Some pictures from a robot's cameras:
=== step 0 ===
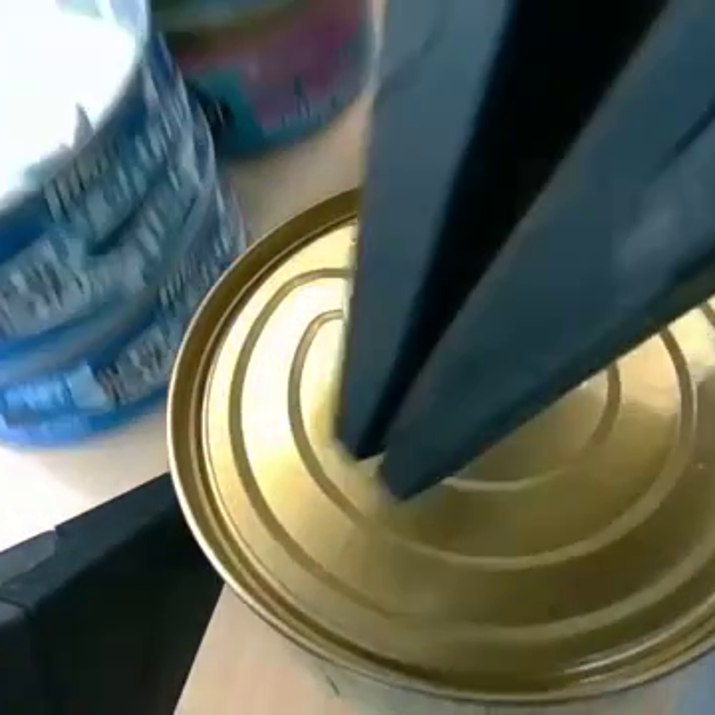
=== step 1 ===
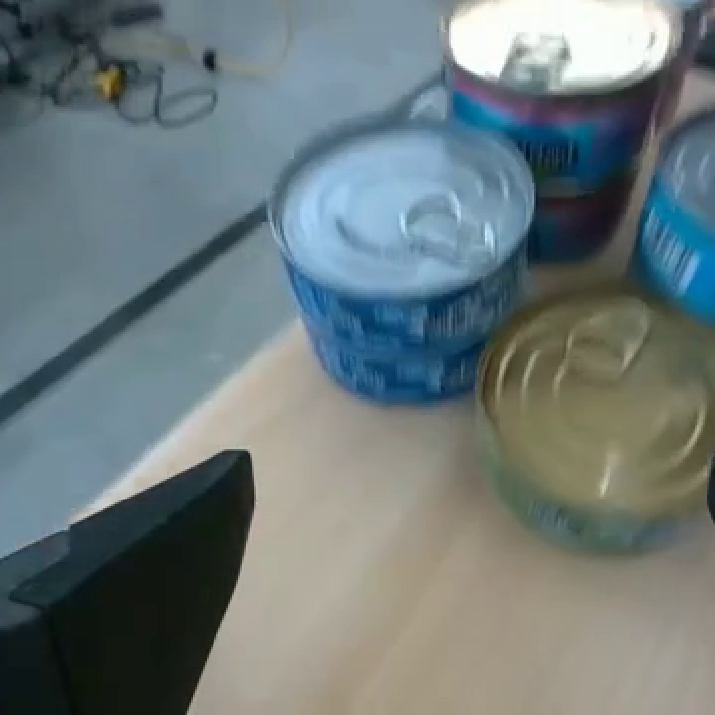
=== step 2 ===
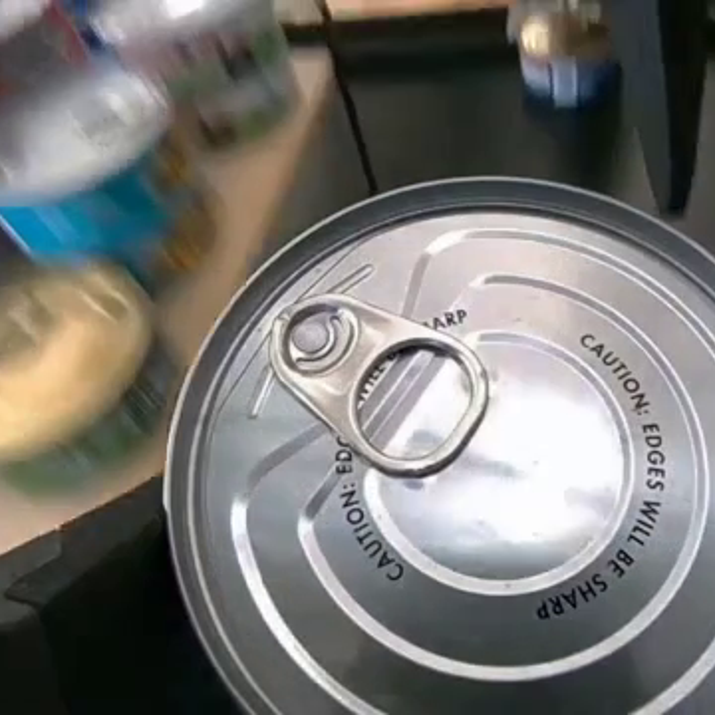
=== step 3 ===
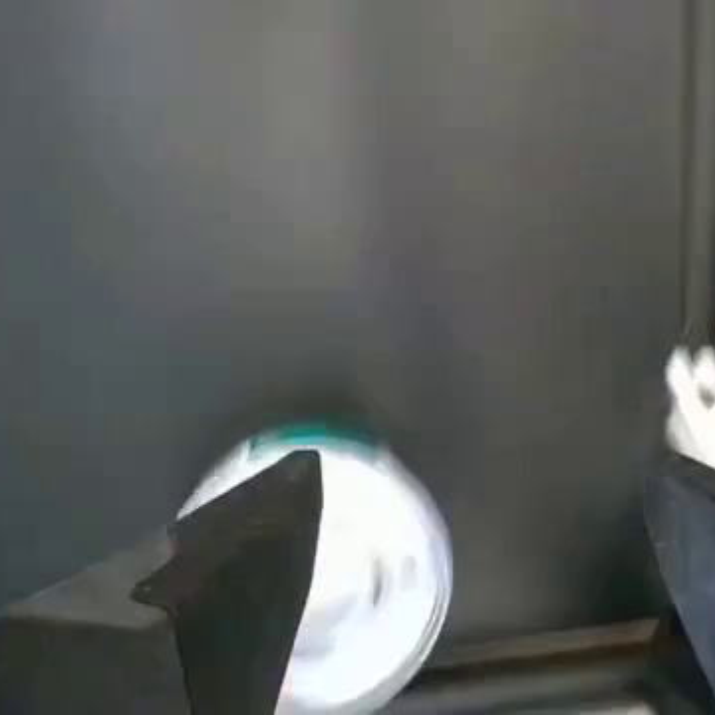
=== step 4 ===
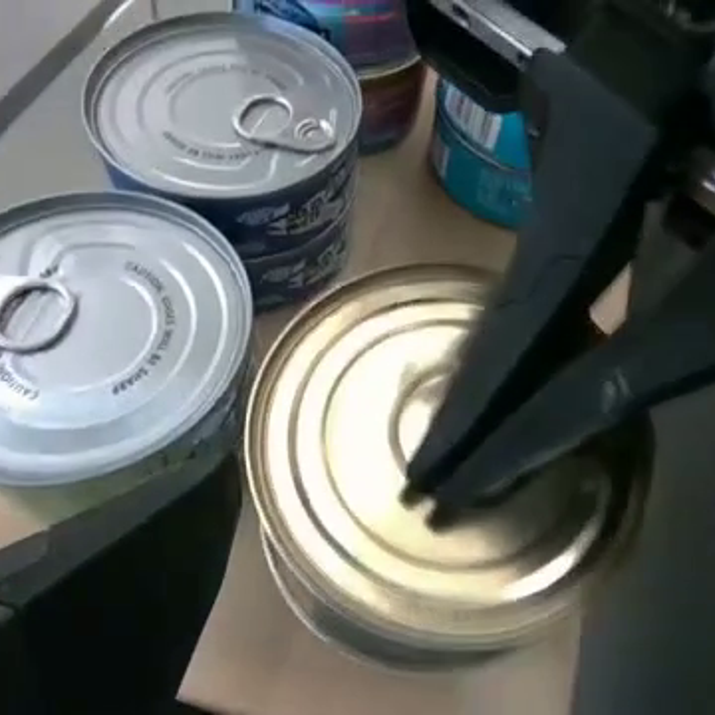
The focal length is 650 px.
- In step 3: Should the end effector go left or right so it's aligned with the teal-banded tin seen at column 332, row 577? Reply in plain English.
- Left, judging by the image.
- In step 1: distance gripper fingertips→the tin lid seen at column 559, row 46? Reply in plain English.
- The tin lid seen at column 559, row 46 is 17.5 cm away.
